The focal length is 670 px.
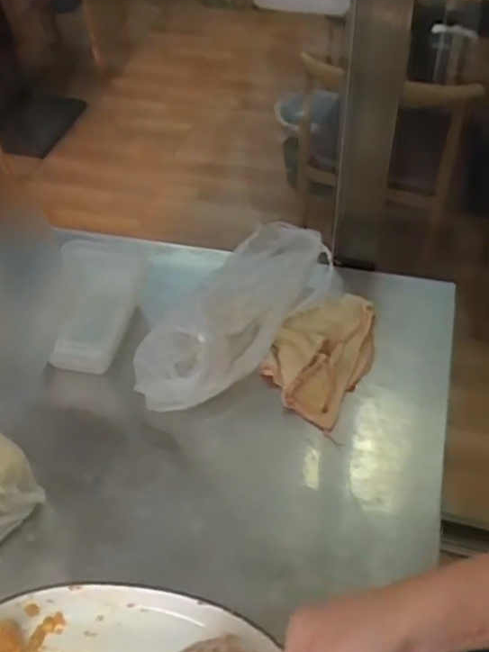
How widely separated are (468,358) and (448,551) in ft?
1.838

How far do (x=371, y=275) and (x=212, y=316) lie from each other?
253 millimetres

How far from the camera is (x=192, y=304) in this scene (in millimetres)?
765

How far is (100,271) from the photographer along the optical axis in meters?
0.854

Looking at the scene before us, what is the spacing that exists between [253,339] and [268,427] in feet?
0.349

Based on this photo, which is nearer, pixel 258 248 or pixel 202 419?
pixel 202 419

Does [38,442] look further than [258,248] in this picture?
No

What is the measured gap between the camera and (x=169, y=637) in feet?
1.908

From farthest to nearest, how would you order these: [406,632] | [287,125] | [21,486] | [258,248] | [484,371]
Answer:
[287,125], [484,371], [258,248], [21,486], [406,632]

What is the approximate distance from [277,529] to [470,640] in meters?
0.295

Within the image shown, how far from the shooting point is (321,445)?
731mm

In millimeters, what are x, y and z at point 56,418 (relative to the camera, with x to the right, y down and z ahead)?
(-228, 112, 805)

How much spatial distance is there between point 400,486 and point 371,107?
0.804 m

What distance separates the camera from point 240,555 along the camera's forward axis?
639 millimetres

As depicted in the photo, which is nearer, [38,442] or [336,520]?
[336,520]

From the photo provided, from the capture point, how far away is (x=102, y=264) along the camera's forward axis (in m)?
0.860

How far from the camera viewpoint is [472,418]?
5.649 ft

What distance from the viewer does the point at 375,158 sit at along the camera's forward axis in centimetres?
137.0

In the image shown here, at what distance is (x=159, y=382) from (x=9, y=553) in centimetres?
22.9

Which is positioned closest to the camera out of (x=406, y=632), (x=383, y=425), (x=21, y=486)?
(x=406, y=632)

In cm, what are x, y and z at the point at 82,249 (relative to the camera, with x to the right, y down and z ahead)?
(-21.0, -10.0, 85.6)

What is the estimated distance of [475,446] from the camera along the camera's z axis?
1677mm

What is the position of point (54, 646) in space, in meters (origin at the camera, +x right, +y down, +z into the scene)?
(-0.168, 0.283, 0.588)
